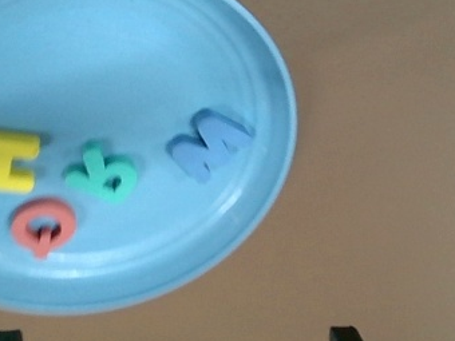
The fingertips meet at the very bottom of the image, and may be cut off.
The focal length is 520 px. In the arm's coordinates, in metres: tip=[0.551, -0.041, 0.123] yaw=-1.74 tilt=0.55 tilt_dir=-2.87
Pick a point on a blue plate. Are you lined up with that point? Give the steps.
Blue plate: pixel (224, 51)
Going straight down, the gripper lands at: (126, 133)
Offset right in the picture: about 0.050 m
Offset up in the picture: about 0.040 m
Picture right, in the arm's axes = (cos(yaw), sin(yaw)) = (cos(-1.74), sin(-1.74)) = (-0.168, -0.986)
Picture up, in the arm's axes = (-sin(yaw), cos(yaw)) = (0.986, -0.168)
Move = offset right * picture right + offset up * picture up = 0.050 * (-0.168, -0.986) + 0.040 * (0.986, -0.168) = (0.031, -0.056) m
Target = tip + move = (0.551, -0.041) + (0.031, -0.056) = (0.582, -0.097) m
Distance to move = sqrt(0.031^2 + (-0.056)^2) = 0.064 m
Lined up (within 0.02 m)? 0.064 >= 0.02, so no
